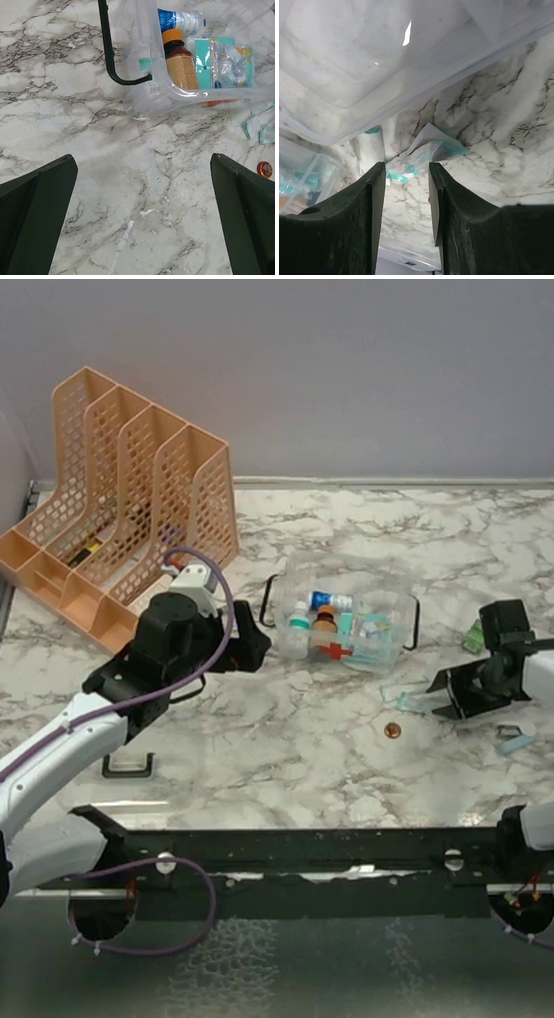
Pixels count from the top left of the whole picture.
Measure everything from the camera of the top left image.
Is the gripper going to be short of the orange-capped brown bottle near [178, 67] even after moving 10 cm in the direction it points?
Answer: yes
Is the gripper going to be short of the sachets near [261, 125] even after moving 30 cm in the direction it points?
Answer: no
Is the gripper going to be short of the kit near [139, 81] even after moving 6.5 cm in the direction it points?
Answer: yes
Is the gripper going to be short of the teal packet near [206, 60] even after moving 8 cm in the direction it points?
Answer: yes
